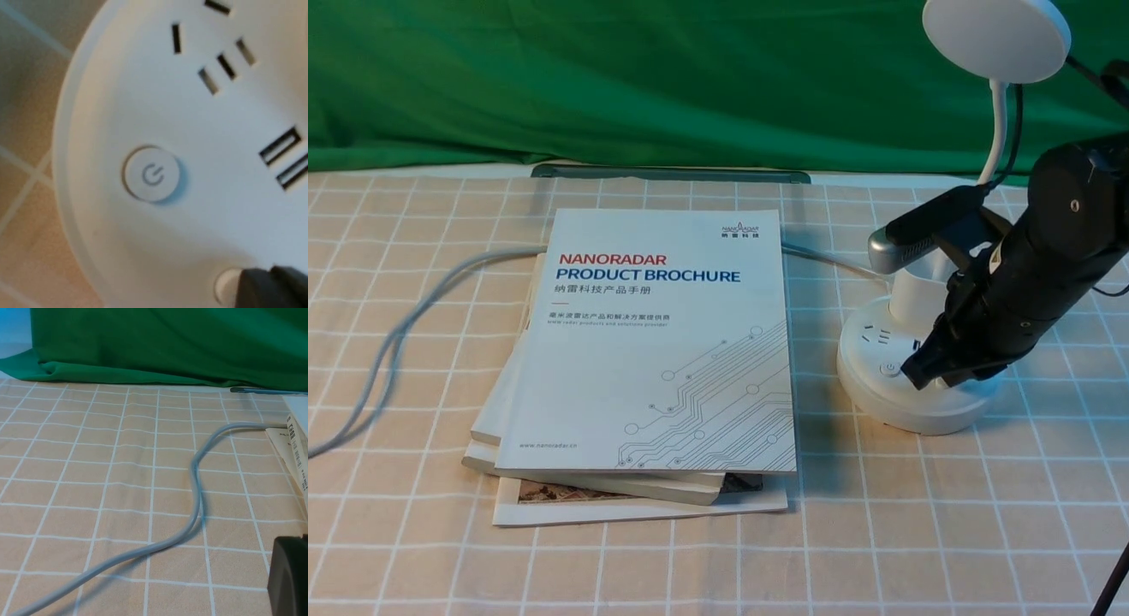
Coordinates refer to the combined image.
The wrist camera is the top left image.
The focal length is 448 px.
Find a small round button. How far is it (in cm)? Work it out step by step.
Position in the image: (226, 286)
Opposite edges: (222, 305), (230, 269)
Apparent size = sqrt((230 - 222)**2 + (305 - 269)**2) = 37 px
Real size ~ 1.1 cm
Depth = focal length * real size / apparent size = 448 * 1.1 / 37 = 13.3 cm
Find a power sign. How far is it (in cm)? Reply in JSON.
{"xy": [151, 173], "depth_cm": 11.9}
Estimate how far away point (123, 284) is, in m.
0.127
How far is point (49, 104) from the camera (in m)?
0.147
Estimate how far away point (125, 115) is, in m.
0.118
